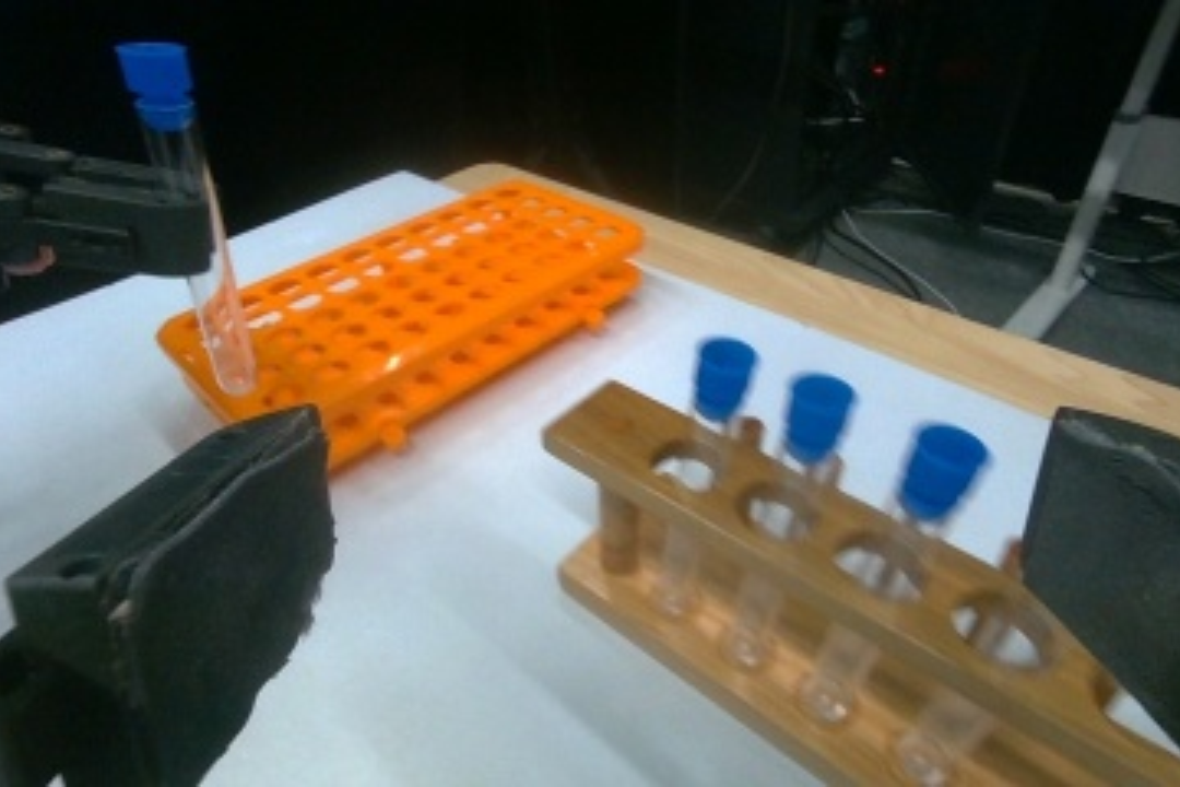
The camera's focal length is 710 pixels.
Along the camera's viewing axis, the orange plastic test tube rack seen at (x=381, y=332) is 342 mm out.
